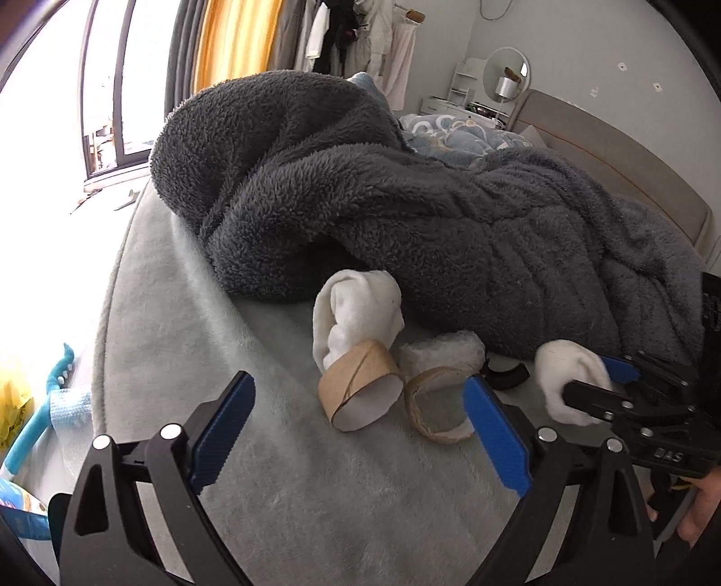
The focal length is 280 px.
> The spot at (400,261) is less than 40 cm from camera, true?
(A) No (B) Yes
(B)
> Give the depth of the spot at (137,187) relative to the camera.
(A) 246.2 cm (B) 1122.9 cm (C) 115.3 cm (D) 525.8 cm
(C)
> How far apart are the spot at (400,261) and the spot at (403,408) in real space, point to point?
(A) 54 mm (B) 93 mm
(B)
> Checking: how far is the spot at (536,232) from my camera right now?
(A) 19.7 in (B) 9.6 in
(B)
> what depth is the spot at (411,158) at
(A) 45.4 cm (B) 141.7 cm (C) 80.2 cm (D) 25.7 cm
(D)
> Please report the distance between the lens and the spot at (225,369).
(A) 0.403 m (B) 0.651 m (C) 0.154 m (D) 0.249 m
(C)
